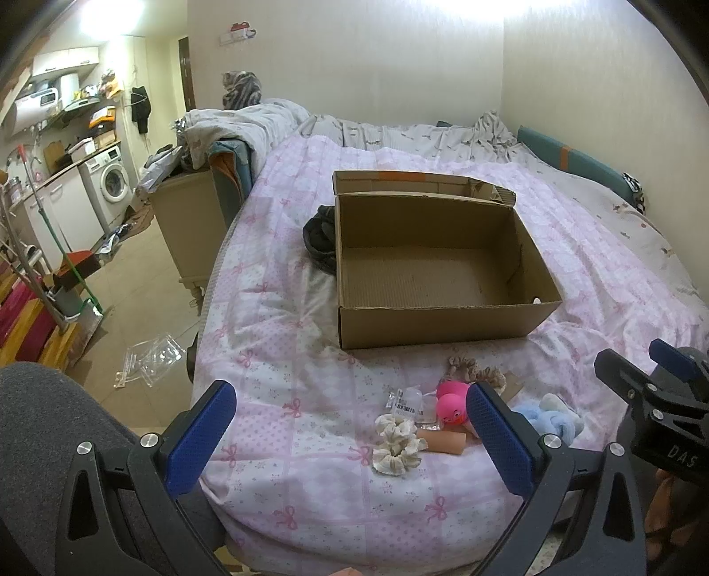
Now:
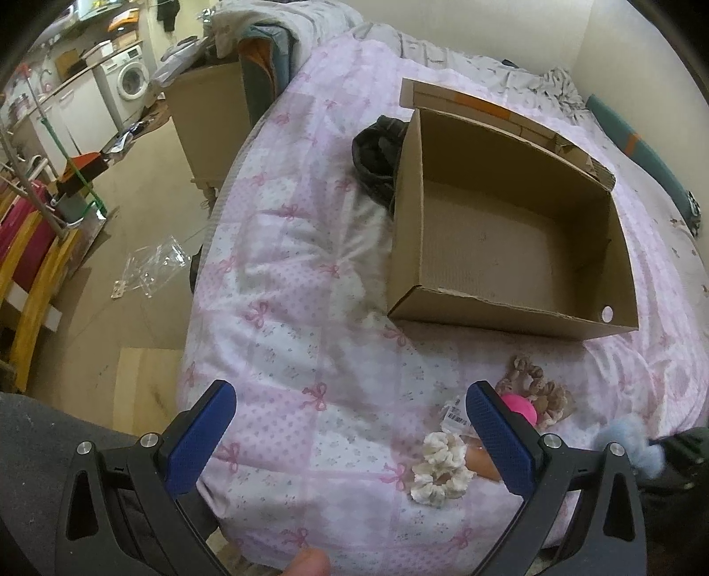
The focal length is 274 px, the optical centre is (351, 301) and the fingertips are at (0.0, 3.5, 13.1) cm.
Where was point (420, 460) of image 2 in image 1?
[380, 443]
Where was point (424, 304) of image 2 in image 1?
[360, 327]
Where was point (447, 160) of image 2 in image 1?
[370, 228]
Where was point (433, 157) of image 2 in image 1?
[358, 228]
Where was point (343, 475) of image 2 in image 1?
[317, 455]
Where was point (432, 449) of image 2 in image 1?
[382, 426]
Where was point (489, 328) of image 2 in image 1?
[427, 343]
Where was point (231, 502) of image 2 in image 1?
[230, 487]
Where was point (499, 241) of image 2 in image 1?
[426, 278]
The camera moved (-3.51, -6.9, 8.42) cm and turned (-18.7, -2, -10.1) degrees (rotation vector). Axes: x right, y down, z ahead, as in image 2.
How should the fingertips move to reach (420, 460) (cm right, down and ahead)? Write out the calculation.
Same point in image 1: (380, 443)
Lens distortion: too large to triangulate
Depth ≈ 18.7 cm
Right of the camera ≈ 5.5 cm
Down from the camera ≈ 12.7 cm
Offset = (right, down, depth) - fingertips = (5.5, 12.7, 18.7) - (0.0, 3.5, 13.1) = (5.5, 9.2, 5.6) cm
Is that point where the fingertips would close? no
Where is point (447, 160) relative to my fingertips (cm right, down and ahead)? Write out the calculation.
Same point in image 1: (370, 228)
Lens distortion: too large to triangulate
Depth ≈ 26.3 cm
Right of the camera ≈ 10.8 cm
Down from the camera ≈ -15.8 cm
Offset = (right, down, depth) - fingertips = (10.8, -15.8, 26.3) - (0.0, 3.5, 13.1) = (10.8, -19.3, 13.2) cm
Is that point where the fingertips would close? no
